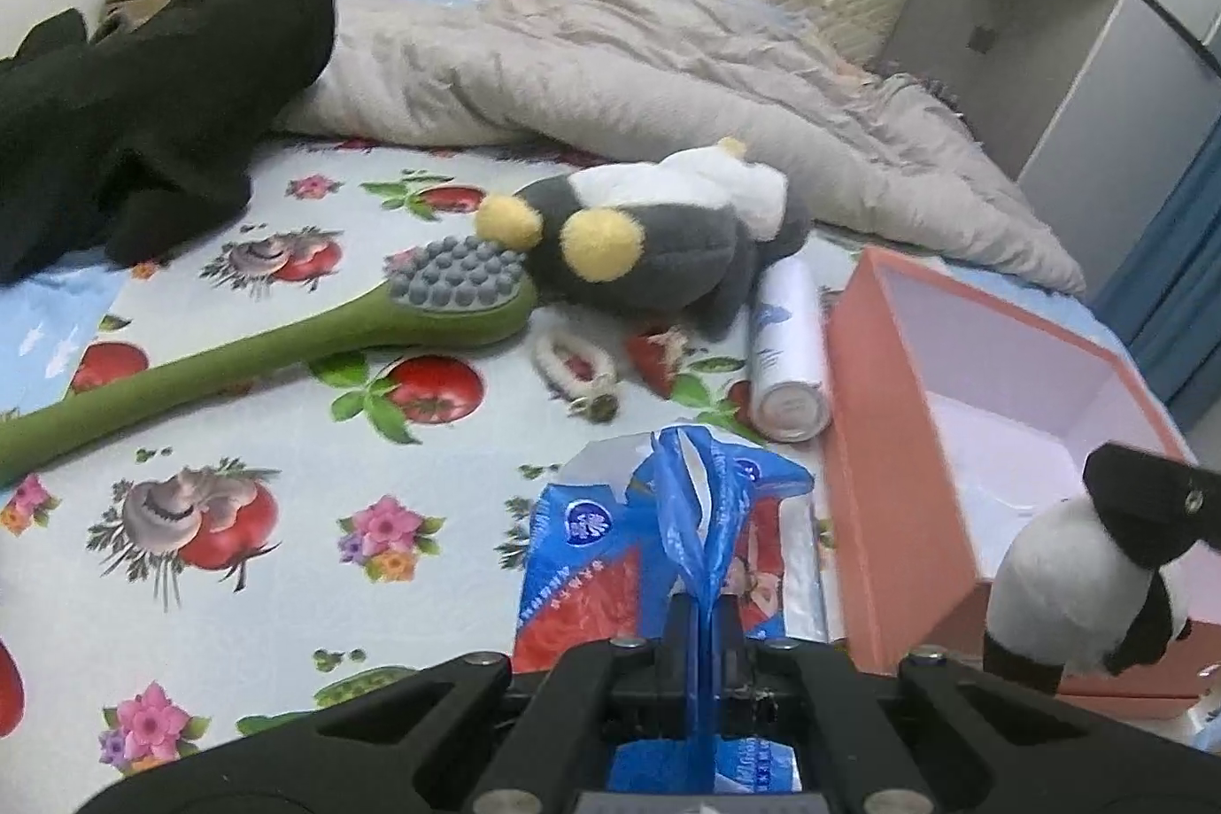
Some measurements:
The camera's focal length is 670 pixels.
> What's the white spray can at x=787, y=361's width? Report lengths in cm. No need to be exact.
6 cm.
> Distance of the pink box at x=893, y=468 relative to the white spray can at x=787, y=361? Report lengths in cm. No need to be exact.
13 cm.
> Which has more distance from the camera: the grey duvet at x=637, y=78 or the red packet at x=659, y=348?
The grey duvet.
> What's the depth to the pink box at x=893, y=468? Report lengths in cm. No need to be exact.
38 cm.
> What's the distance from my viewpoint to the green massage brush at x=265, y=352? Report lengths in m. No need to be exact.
0.35 m.
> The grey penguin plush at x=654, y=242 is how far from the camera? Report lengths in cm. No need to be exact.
43 cm.
